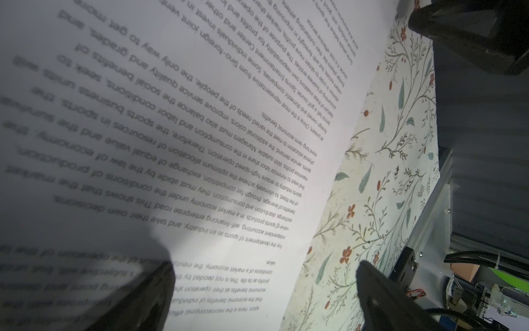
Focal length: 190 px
Question: How much more forward travel do the fingers need to be level with the floral table cover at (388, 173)? Measure in mm.
Answer: 131

Question: The floral table cover - right of the hand or not? Return a boolean.
Answer: true

